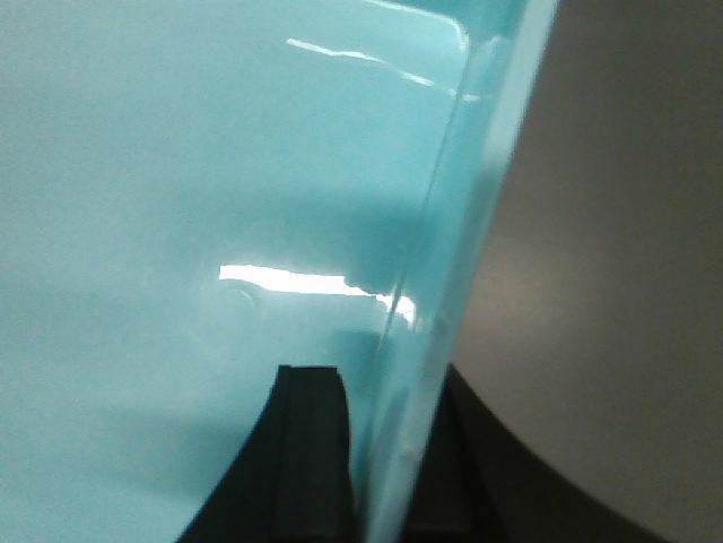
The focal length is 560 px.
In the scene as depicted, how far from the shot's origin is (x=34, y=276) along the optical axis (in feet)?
0.58

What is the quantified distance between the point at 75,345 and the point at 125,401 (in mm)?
24

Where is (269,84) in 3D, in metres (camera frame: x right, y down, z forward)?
(-0.029, -0.053, 0.176)

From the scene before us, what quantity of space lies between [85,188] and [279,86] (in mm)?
69

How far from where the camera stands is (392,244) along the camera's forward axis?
0.19 meters

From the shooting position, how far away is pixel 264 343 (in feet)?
0.59

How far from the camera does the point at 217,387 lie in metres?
0.18

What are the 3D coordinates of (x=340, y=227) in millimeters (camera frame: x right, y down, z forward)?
(-7, -8, 177)

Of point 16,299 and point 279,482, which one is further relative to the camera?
point 16,299

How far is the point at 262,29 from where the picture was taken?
0.582 ft

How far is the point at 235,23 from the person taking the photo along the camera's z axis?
0.18m

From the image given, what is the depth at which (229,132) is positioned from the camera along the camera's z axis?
6.93 inches

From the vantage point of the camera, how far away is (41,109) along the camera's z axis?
182mm

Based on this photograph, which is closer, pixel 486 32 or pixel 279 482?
pixel 279 482

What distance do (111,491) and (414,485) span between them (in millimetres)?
146

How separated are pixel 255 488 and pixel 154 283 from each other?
11.5cm

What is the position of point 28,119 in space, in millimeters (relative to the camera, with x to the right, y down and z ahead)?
(-107, -43, 181)

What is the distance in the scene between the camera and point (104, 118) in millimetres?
179

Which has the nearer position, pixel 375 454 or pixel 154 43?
pixel 375 454

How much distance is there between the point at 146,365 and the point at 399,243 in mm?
90

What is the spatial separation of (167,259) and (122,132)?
0.141 ft
